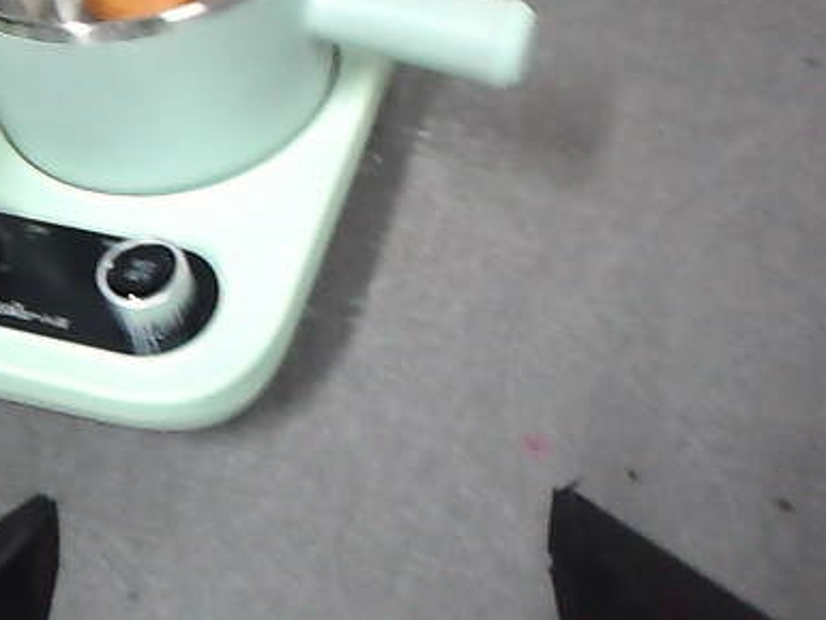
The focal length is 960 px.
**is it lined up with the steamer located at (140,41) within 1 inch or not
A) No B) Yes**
A

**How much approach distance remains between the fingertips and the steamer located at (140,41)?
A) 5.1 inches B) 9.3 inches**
B

